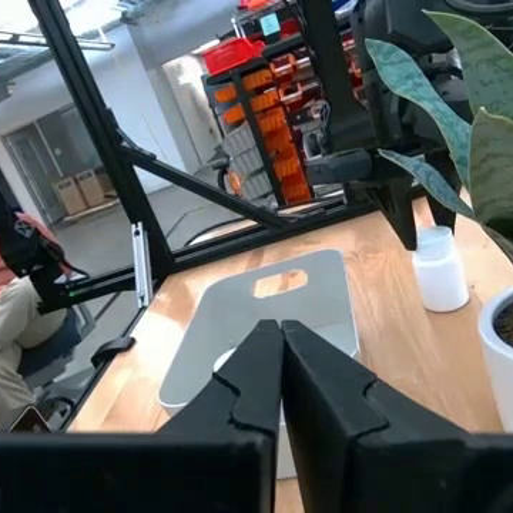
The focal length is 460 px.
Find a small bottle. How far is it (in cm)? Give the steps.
Location: (436, 264)
Endpoints: (428, 228), (449, 311)
Size in pixels = √((449 - 428)² + (311 - 228)²) = 86 px
True size ≈ 7.8 cm
Distance from the camera = focal length × true size / size in pixels = 460 × 7.8 / 86 = 41.7 cm
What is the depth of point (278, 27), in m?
2.614
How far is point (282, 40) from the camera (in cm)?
250.1
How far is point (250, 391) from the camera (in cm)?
6.8
